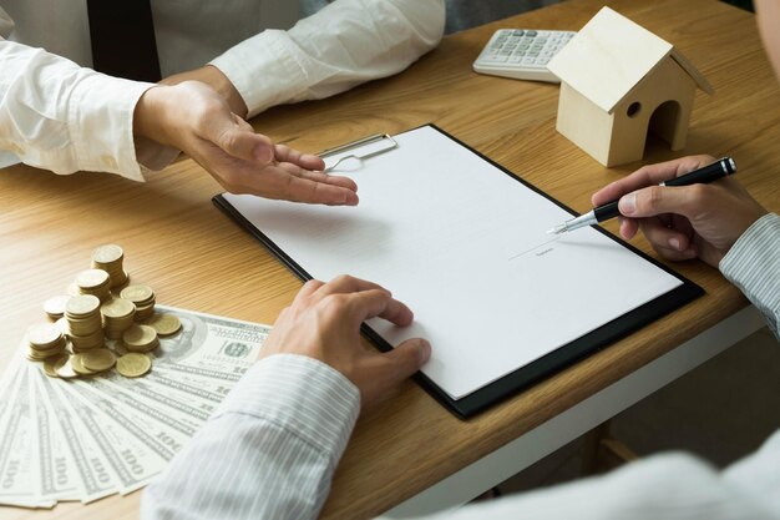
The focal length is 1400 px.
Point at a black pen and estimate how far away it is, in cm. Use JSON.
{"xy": [682, 180], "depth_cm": 104.3}
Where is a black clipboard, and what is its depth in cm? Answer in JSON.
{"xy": [538, 364], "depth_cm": 92.5}
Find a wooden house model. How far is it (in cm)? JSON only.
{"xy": [623, 89], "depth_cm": 111.1}
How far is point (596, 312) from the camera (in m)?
0.97
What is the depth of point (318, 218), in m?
1.07
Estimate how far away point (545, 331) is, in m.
0.95
